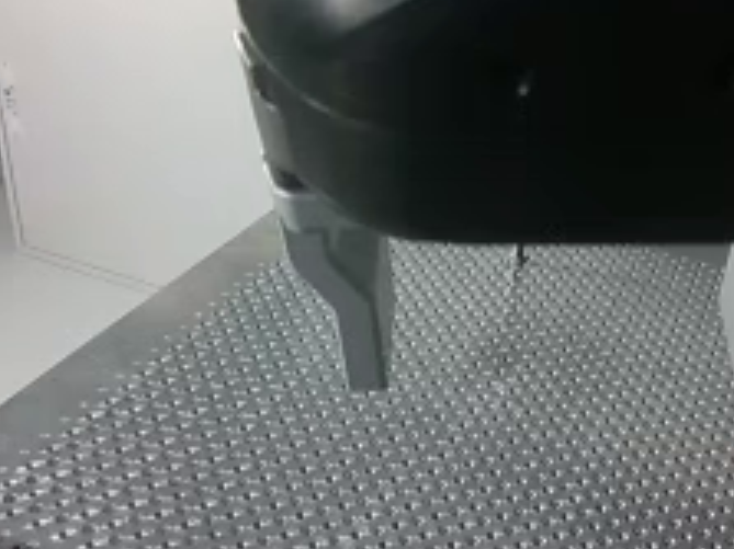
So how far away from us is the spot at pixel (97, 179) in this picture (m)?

2.019 meters

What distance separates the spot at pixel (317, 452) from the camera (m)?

0.715 meters

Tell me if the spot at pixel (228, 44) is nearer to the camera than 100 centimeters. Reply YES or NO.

NO

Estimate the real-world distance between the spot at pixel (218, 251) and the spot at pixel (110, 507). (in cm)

34.0 centimeters

